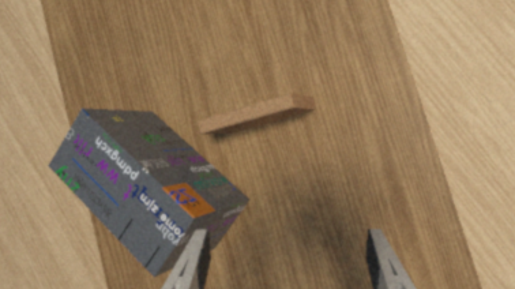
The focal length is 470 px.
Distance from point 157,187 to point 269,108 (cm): 8
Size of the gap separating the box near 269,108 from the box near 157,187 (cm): 3
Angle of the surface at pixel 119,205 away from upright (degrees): 90
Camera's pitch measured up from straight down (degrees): 25
